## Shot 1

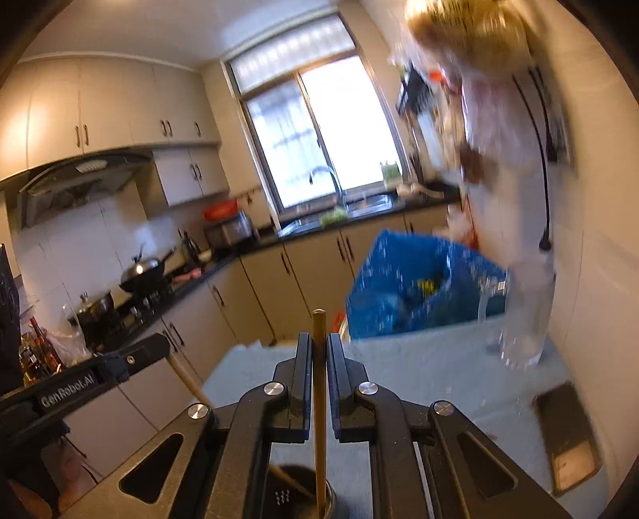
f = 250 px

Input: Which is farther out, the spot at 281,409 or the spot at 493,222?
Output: spot at 493,222
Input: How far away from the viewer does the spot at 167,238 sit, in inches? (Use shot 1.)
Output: 64.9
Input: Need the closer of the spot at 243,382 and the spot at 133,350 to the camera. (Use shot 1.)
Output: spot at 133,350
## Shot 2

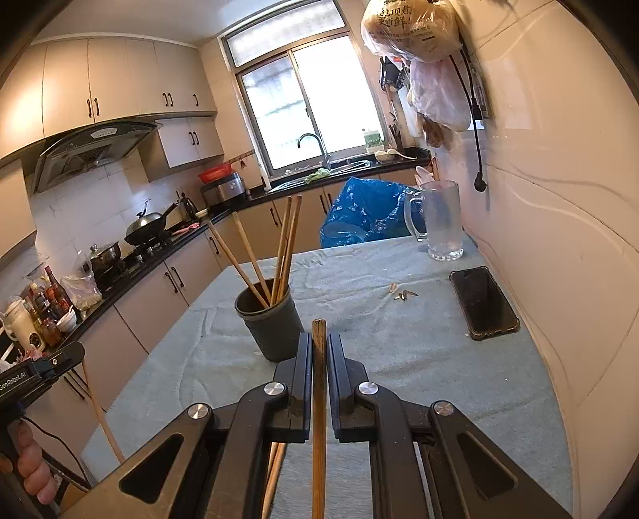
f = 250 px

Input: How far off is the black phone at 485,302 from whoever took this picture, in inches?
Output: 12.0
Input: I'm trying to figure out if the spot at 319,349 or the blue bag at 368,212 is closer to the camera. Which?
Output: spot at 319,349
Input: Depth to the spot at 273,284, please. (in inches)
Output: 14.2
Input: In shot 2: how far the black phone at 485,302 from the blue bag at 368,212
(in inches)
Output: 24.1
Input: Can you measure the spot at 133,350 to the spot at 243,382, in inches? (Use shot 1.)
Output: 15.1
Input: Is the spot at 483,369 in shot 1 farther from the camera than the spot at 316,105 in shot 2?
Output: no
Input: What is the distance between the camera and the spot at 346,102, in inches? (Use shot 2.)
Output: 65.9
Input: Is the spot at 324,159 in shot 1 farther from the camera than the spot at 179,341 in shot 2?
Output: yes
